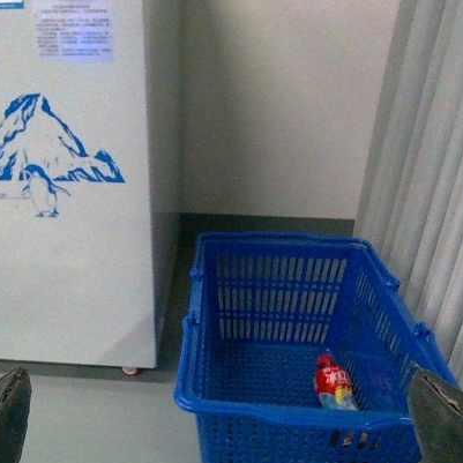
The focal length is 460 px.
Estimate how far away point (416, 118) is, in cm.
84.0
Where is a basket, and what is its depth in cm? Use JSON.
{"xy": [305, 462], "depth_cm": 59.7}
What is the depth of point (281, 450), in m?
0.59
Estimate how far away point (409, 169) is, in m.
0.86
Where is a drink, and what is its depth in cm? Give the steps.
Pixel: (334, 382)
Edge pixels: (315, 390), (350, 378)
Size in pixels = sqrt((350 - 315)^2 + (390 - 378)^2) = 37 px
True size ≈ 6.2 cm
Distance from the camera = focal length * true size / size in pixels = 460 * 6.2 / 37 = 77.1 cm
